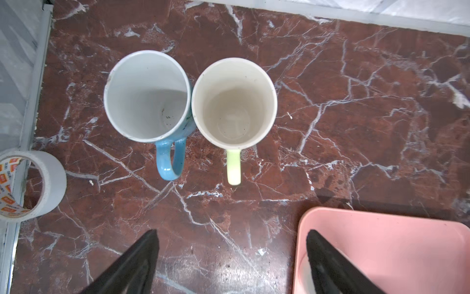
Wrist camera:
Input: If a robot misplaced the tape roll at pixel (51, 183) onto the blue mug at pixel (147, 97)'s location, which direction in the image fixes it, left or right?
Output: left
Input: Drawing a vertical line through the blue mug at pixel (147, 97), how many of the tape roll at pixel (51, 183) and the blue mug at pixel (147, 97) lie strictly to its left in the picture: none or one?
Output: one
